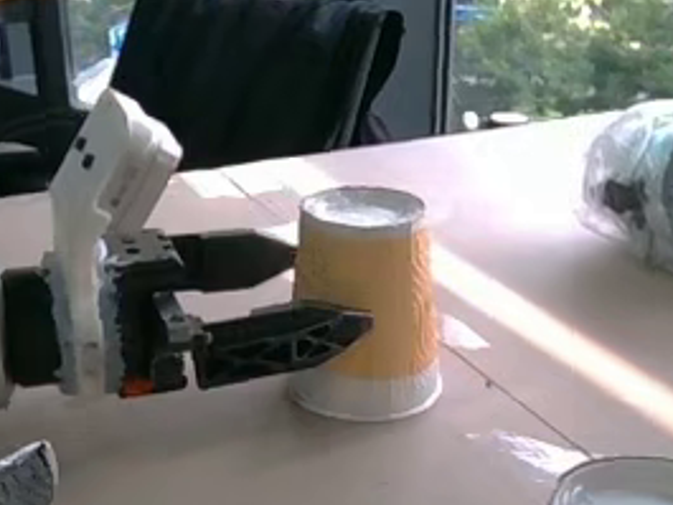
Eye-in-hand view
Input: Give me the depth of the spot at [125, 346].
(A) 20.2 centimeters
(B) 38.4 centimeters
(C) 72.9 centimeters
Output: (B)
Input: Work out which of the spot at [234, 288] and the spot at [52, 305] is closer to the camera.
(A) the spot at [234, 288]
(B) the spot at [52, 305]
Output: (B)
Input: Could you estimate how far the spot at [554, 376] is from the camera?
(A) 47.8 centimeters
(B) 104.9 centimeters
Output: (A)
